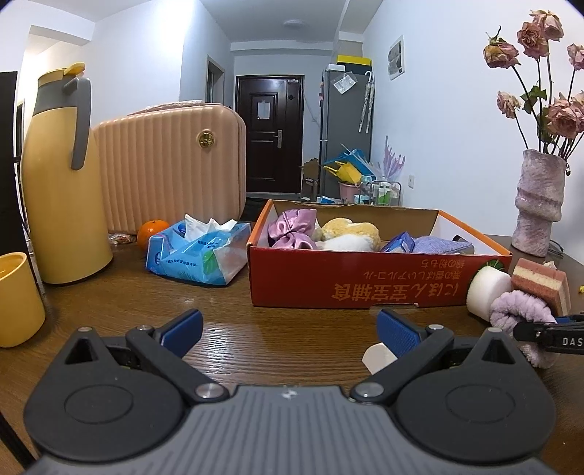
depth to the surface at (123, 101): 7.2 ft
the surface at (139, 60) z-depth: 6.8 ft
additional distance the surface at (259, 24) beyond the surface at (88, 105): 8.9 ft
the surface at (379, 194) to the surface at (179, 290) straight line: 5.8 ft
